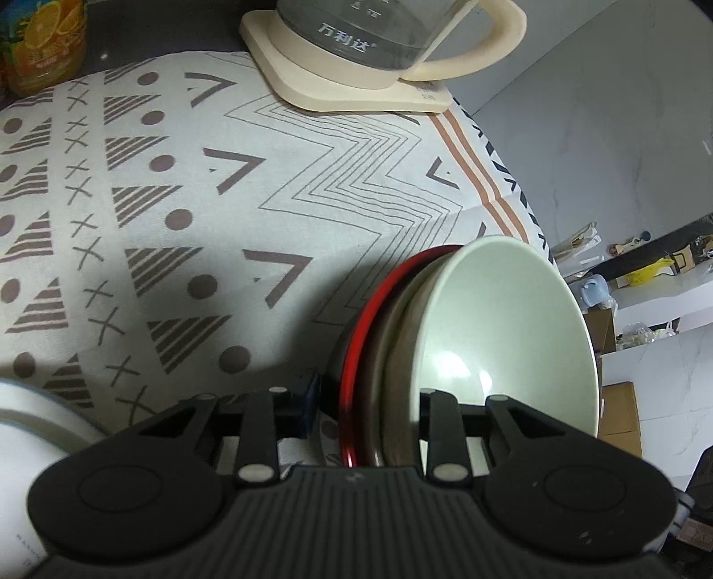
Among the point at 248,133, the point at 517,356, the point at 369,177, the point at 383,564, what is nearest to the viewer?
the point at 383,564

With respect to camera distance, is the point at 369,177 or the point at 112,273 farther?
the point at 369,177

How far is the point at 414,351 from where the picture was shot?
4.09 inches

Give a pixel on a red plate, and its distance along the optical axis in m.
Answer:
(357, 356), 0.119 m

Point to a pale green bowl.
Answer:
[499, 339]

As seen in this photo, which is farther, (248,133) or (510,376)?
(248,133)

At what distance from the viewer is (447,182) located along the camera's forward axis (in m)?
0.306

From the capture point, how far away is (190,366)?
0.157m

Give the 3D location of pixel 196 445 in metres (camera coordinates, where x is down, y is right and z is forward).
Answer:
(0.036, -0.038, 0.068)

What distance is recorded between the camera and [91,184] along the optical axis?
15.1 cm

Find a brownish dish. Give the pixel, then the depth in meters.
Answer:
(392,370), 0.111 meters

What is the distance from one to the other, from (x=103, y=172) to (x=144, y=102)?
2.70 inches

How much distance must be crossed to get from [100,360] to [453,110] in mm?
438

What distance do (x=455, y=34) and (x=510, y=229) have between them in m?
0.441

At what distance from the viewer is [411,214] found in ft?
0.868

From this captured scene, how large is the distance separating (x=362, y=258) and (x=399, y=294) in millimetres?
100

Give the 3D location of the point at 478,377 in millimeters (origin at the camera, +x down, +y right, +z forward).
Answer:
(51, 79, 195)

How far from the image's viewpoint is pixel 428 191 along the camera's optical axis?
0.282 m

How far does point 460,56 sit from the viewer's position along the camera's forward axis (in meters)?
0.252

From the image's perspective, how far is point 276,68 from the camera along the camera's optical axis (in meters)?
0.219

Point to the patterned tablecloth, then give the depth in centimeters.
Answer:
(178, 231), 17.4 centimeters
